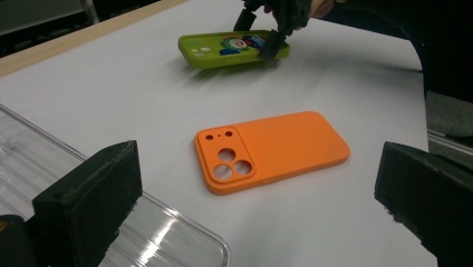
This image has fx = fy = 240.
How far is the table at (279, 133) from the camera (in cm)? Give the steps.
Physical span ≈ 43.0 cm
Edges: (51, 133), (426, 133)
Apparent span = 426 − 51 = 375 px
Distance from the camera = focal length × physical span / apparent span = 240 × 43.0 / 375 = 27.5 cm
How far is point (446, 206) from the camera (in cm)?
6.3
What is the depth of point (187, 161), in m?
0.237
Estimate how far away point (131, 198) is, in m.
0.081
